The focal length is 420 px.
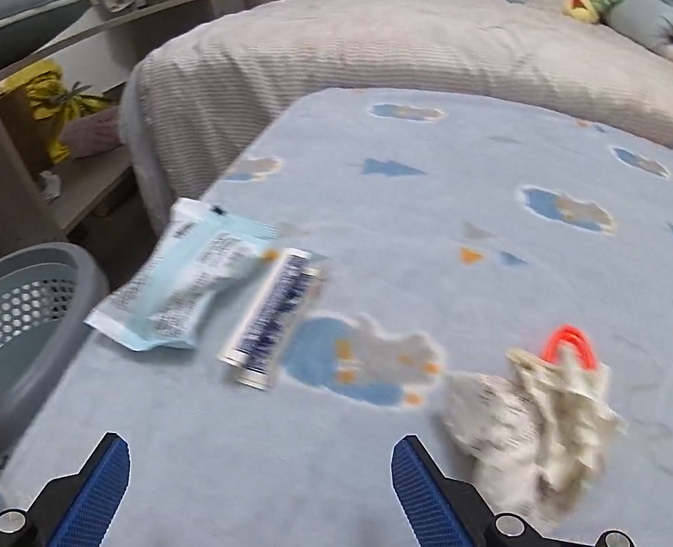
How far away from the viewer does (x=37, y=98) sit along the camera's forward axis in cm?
100.5

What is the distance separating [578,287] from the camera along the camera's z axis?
24.0cm

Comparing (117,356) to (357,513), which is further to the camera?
(117,356)

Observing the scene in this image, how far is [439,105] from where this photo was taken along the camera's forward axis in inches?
18.62

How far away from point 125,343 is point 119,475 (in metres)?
0.135

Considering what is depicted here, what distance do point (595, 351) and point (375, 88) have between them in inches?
17.52

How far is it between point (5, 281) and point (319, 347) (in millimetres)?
358

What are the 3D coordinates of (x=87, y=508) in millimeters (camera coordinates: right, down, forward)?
(-53, 51, 67)

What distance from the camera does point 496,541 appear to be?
0.218 ft

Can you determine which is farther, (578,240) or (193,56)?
(193,56)

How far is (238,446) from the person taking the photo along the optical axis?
17.4cm

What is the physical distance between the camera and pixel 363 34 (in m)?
0.539

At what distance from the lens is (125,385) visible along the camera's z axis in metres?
0.200

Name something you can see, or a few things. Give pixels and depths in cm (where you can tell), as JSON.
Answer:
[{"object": "dark blue strip packet", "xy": [278, 315], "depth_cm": 21.3}, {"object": "light blue wrapper", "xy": [187, 285], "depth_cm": 21.8}, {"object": "red ring", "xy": [573, 342]}, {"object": "blue blanket", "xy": [464, 184], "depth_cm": 33.2}]

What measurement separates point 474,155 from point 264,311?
0.881ft

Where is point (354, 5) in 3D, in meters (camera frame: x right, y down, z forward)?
(0.071, -0.627, 0.826)

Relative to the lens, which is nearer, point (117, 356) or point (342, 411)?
point (342, 411)

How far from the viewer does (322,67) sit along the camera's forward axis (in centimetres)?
52.7
